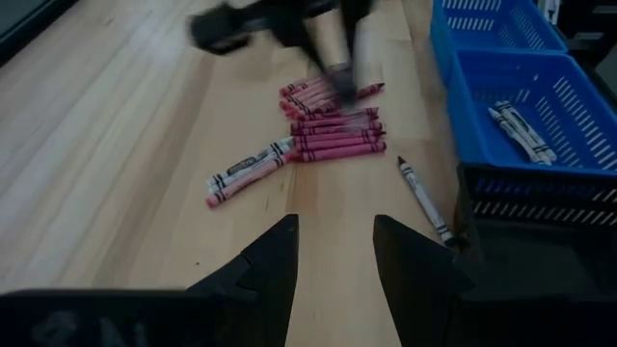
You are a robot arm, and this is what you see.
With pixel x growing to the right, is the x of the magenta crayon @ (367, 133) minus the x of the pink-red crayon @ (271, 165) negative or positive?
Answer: positive
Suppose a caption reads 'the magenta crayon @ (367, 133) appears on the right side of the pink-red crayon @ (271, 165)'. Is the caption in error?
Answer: no
